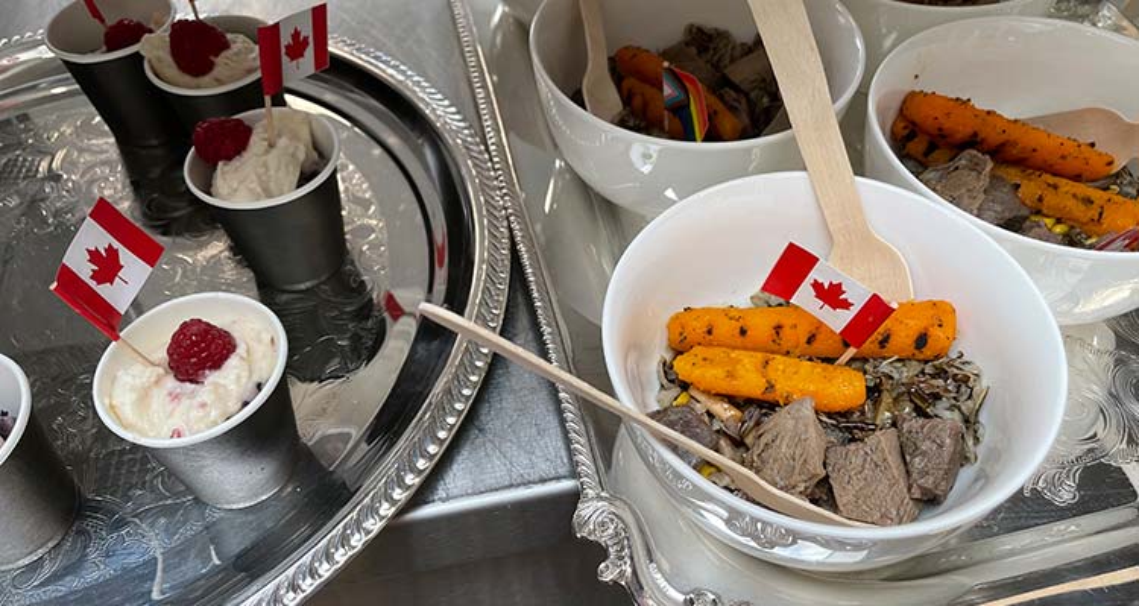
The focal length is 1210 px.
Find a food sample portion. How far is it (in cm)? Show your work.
Pixel: (826, 406)
Edge pixels: (659, 372), (981, 436)
Size in pixels = sqrt((981 - 659)^2 + (436 - 372)^2) = 328 px
True size: about 9.3 cm
Distance from the camera = focal length * true size / size in pixels = 1210 * 9.3 / 328 = 34.3 cm
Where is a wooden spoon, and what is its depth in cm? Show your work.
Pixel: (638, 419)
Edge pixels: (419, 306), (866, 524)
Size in pixels = sqrt((866 - 419)^2 + (524 - 306)^2) = 497 px
True size: about 12.0 cm
Distance from the camera = focal length * true size / size in pixels = 1210 * 12.0 / 497 = 29.2 cm
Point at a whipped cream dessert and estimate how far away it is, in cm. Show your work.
Pixel: (195, 378)
Edge pixels: (117, 418), (274, 339)
Size in pixels = sqrt((274 - 117)^2 + (418 - 339)^2) = 176 px
True size: about 5.1 cm
Distance from the camera = focal length * true size / size in pixels = 1210 * 5.1 / 176 = 35.1 cm
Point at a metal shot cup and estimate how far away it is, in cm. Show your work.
Pixel: (231, 442)
Edge pixels: (152, 310), (268, 497)
Size in pixels = sqrt((268 - 152)^2 + (497 - 310)^2) = 220 px
True size: about 6.5 cm
Distance from the camera = focal length * true size / size in pixels = 1210 * 6.5 / 220 = 35.8 cm
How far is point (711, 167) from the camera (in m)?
0.370
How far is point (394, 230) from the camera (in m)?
0.443
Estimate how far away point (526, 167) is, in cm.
44.0
